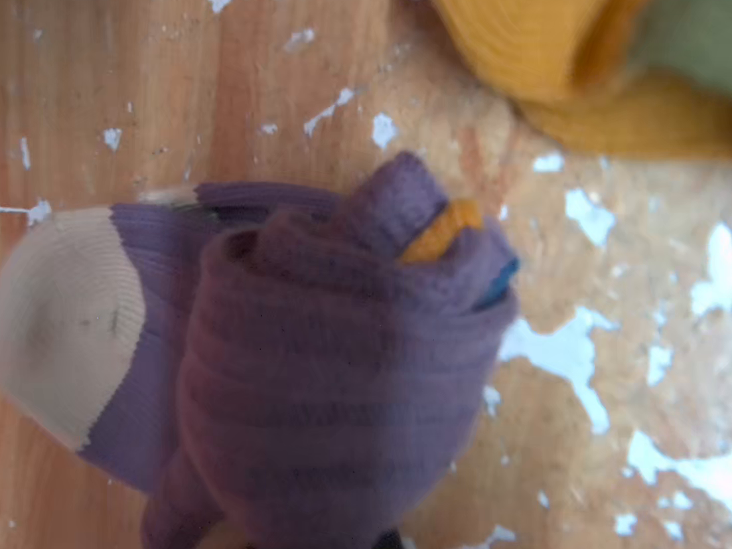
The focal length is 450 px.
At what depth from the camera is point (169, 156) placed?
0.120 meters

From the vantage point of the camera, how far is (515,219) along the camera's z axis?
94 mm

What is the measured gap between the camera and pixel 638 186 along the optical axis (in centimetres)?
8.7

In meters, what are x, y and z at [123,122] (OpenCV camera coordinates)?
(-0.072, -0.042, 0.124)

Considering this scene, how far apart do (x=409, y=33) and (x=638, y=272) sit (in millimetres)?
63

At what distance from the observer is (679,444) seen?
0.301ft

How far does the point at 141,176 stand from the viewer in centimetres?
12.5

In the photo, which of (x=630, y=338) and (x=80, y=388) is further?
(x=80, y=388)

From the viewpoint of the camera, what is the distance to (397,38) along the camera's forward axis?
0.313 ft

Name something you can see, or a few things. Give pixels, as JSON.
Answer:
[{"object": "purple sock", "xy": [327, 370]}]

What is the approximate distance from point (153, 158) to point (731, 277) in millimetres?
133

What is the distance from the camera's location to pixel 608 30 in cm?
7.1

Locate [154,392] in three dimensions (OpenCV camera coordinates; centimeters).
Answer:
(-5.9, 3.0, 11.9)

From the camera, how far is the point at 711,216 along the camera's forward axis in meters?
0.084

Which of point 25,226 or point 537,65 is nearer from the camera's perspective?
point 537,65

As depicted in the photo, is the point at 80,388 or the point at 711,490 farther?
the point at 80,388

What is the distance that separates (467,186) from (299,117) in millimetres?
42
